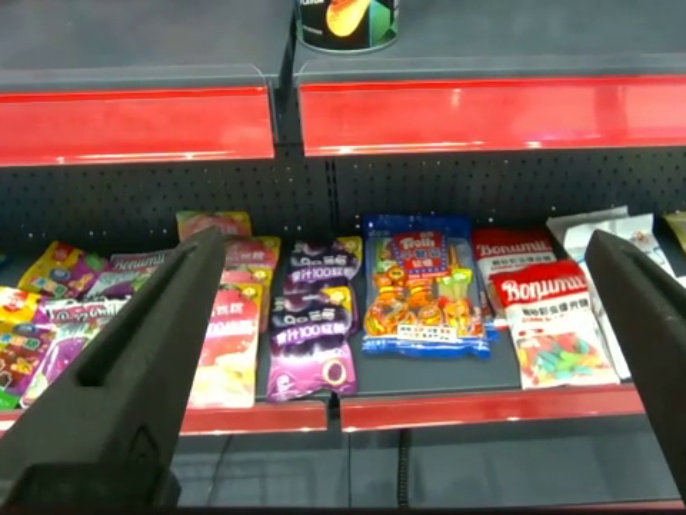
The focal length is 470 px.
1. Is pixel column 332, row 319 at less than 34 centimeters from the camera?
no
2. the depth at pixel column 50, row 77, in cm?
Estimated at 27.5 centimeters.
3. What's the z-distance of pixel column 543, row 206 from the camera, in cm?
72.9 centimeters.
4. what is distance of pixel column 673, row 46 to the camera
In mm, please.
About 270 millimeters from the camera.
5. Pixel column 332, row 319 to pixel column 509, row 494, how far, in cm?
~52.4 centimeters
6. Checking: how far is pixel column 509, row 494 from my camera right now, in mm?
837 millimeters, roughly.
